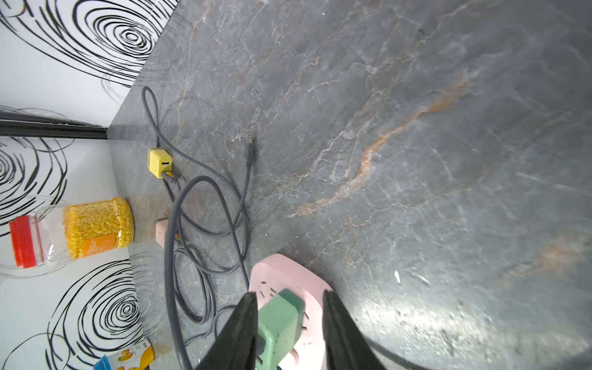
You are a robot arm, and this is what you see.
Trimming the picture from its left side, which would disappear sooner: the yellow charger cube near x=159, y=158 or the green charger near x=282, y=312?
The yellow charger cube.

With image x growing to the right, if the target is the pink power strip near x=276, y=274 and the gripper is at the yellow charger cube near x=159, y=158, is the error (target x minus gripper x) positive or negative?
Positive.

Would the camera flash's light be stronger by the time it reached the green charger near x=282, y=312 than at the yellow charger cube near x=159, y=158?
Yes.

If this scene were split into depth-ordered layers for compositing, would the layer for the yellow charger cube near x=159, y=158 sit below the layer for the green charger near x=282, y=312?
Yes.

